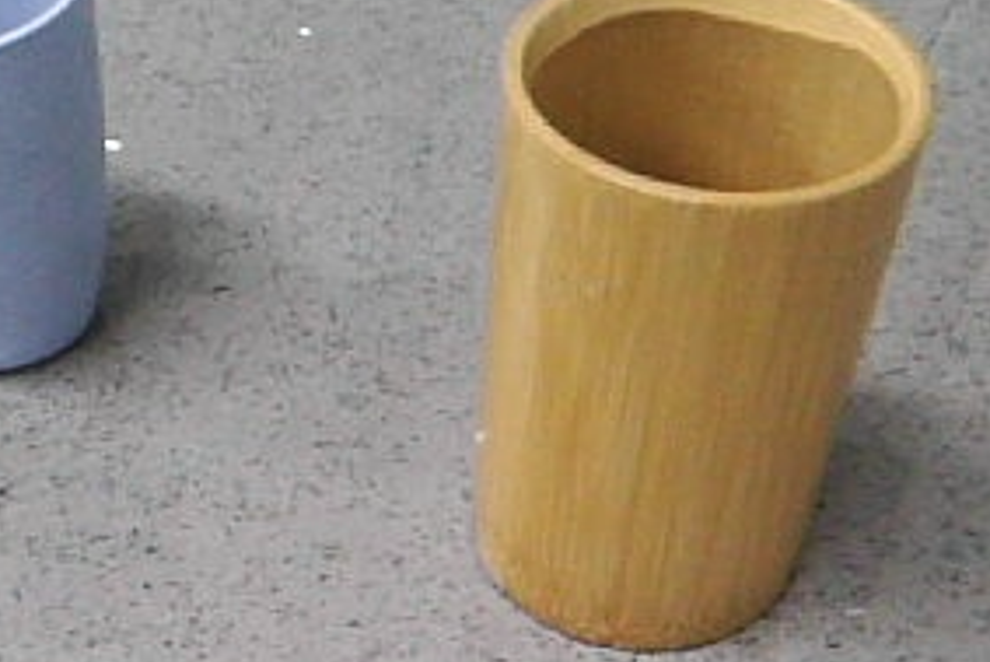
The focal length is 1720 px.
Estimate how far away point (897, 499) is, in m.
0.43
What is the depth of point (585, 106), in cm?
36.8
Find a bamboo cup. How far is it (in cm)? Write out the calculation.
Position in the image: (715, 131)
Endpoints: (494, 295), (867, 317)
Size in pixels = sqrt((867 - 494)^2 + (317 - 295)^2) = 374 px
Real size ≈ 7.4 cm
Depth = focal length * real size / size in pixels = 1720 * 7.4 / 374 = 34.0 cm
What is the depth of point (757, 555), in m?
0.38
